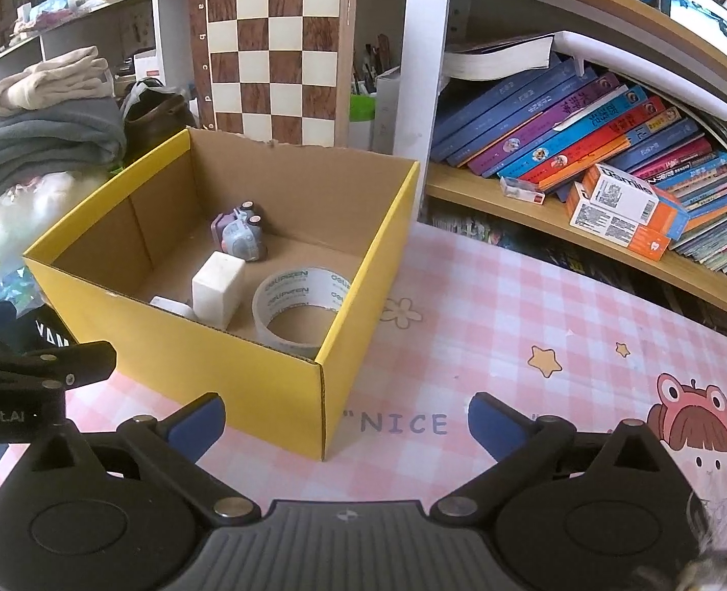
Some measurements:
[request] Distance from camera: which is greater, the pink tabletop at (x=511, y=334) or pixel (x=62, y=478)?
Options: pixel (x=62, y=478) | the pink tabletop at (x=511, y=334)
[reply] the pink tabletop at (x=511, y=334)
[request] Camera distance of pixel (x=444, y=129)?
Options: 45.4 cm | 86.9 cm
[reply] 45.4 cm
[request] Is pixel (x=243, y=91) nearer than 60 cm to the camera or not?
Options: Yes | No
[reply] Yes
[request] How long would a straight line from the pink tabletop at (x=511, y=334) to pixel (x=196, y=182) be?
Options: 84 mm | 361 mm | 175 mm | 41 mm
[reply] 361 mm
